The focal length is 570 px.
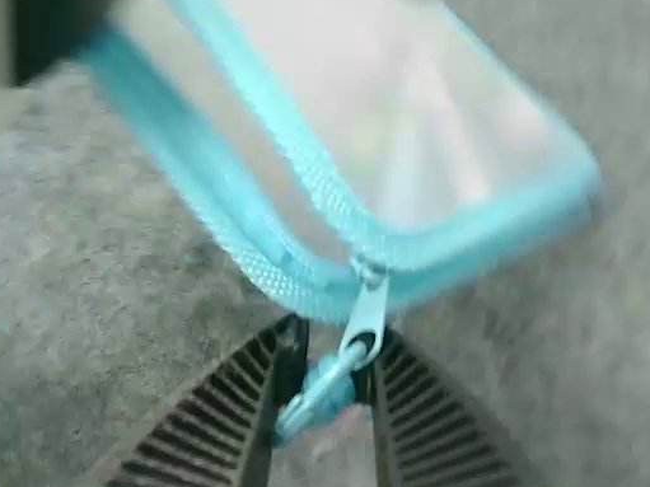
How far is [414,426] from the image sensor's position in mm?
96

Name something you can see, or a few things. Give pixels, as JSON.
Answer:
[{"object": "pouch wall", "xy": [431, 122]}, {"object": "slider", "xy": [369, 270]}]

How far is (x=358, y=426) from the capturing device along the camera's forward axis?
9.22 inches

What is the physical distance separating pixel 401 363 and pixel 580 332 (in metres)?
0.167

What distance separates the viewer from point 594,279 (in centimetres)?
25.7

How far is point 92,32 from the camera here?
137mm

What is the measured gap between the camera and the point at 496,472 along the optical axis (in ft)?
0.277

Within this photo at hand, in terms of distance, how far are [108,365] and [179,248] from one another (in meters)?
0.056

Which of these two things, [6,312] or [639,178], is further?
[639,178]

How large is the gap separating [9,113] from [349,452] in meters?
0.223

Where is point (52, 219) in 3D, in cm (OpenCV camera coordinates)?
(-12.0, -1.1, 26.6)

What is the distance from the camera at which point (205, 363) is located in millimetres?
243

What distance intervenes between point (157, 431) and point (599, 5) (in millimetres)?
328

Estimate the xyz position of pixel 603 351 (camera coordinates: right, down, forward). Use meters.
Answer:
(0.123, 0.048, 0.246)

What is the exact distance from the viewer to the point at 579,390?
9.46 inches

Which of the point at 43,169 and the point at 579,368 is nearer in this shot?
the point at 579,368

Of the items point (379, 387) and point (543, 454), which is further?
point (543, 454)

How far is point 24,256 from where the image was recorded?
25.9cm
